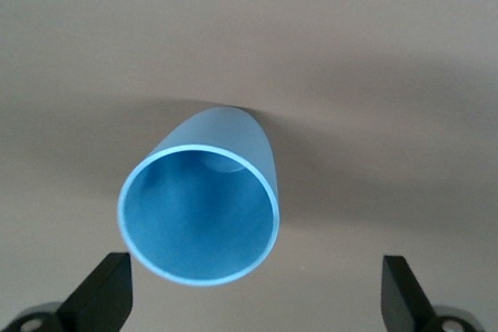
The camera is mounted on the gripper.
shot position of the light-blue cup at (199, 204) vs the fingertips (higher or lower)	Higher.
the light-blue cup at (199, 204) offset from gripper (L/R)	Left: 4.6 cm.
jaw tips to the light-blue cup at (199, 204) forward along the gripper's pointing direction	11.2 cm.
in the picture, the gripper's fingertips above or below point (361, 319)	Above.
